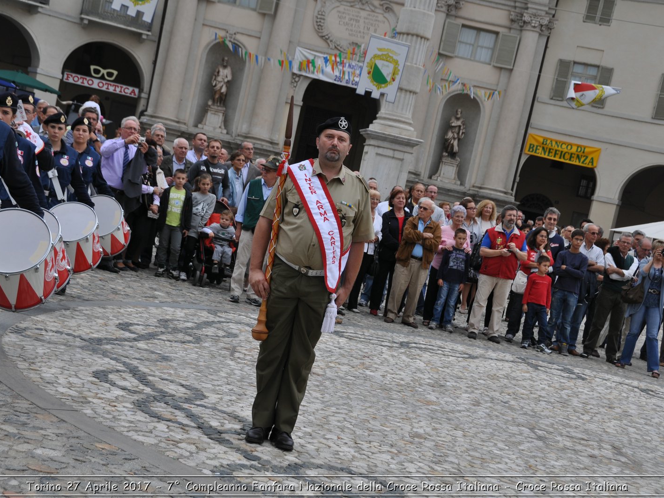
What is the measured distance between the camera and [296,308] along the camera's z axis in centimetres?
553

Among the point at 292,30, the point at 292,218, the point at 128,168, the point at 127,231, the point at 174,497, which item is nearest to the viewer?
the point at 174,497

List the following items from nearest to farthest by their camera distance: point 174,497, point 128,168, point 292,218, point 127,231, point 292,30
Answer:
point 174,497, point 292,218, point 127,231, point 128,168, point 292,30

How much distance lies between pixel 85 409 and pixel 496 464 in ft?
9.61

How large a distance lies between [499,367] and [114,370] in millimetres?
5886

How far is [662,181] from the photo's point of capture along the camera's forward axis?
36.5 m

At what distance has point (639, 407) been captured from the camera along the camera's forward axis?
1011cm

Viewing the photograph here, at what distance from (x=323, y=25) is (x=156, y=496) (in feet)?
97.8

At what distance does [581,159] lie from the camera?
111 feet

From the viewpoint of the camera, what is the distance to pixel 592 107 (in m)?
33.8

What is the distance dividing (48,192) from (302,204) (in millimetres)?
4607

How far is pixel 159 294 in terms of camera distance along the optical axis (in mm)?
10848

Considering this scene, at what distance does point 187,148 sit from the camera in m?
14.2

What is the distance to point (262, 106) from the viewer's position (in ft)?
106

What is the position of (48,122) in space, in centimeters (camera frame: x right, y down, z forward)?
(-305, -135, 910)

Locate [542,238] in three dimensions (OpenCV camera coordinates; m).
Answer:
(3.51, -0.17, 14.18)

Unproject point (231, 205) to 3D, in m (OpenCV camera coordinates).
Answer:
(-1.59, -0.68, 13.40)

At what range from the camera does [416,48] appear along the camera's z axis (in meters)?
17.0

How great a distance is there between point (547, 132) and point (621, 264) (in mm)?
20362

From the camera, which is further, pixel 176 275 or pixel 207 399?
pixel 176 275

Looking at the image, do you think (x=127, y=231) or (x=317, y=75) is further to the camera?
(x=317, y=75)

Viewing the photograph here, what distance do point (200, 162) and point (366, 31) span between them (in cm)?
2059

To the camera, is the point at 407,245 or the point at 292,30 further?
the point at 292,30
